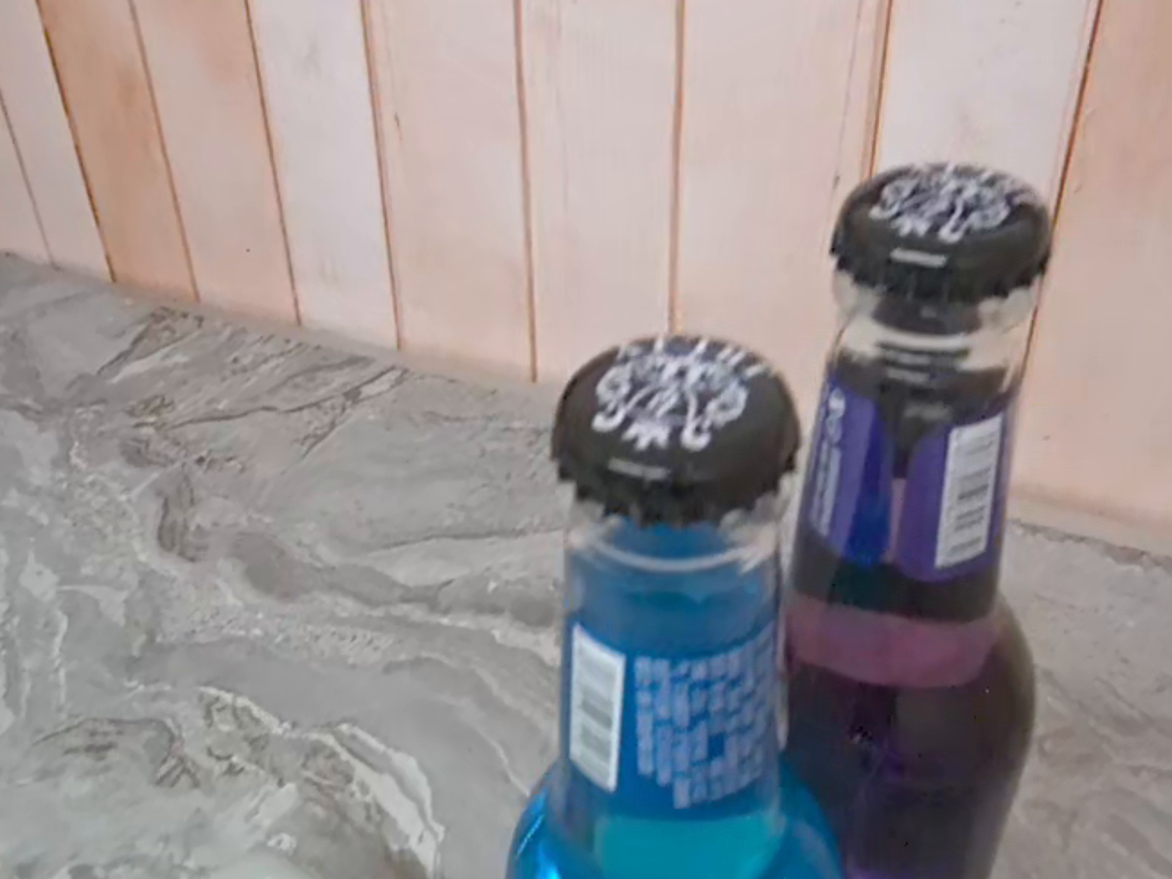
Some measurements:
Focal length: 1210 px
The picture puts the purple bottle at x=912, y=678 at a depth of 19.3 cm.
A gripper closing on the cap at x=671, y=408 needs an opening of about 2.7 cm.
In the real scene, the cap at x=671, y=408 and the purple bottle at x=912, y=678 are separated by 8.2 cm, point to point.
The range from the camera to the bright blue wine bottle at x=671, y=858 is 16.1 cm.
